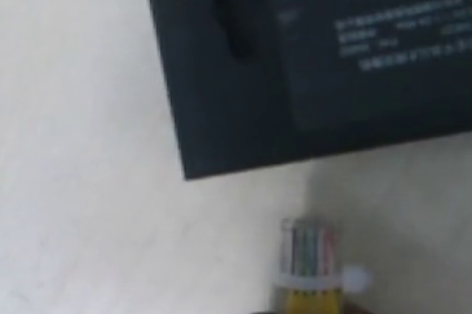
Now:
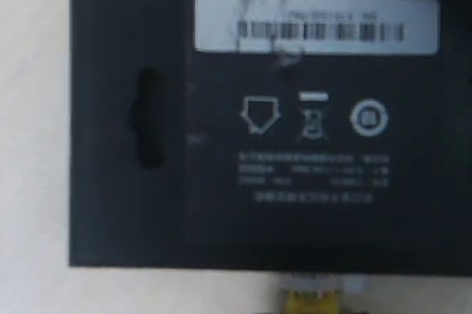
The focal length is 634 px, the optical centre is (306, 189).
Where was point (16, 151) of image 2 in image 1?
[82, 36]
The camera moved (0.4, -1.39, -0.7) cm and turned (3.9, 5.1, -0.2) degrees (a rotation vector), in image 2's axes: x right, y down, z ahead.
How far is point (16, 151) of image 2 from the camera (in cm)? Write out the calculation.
Match in image 1: (82, 36)
Lens distortion: small
With the camera's turn undone = (82, 36) rotated by (-3.9, -5.1, 0.2) degrees = (21, 75)
Disparity in y = 75 - 151 = -76 px
Pixels from centre = 75 - 189 = -114 px
Depth = (focal length · move down - pixels from centre · move ahead) / disparity = (634 · (-1.39) - (-114) · (-0.7)) / (-76) = (-881.26 - 79.8) / (-76) = -961.06 / (-76) = 12.6 cm
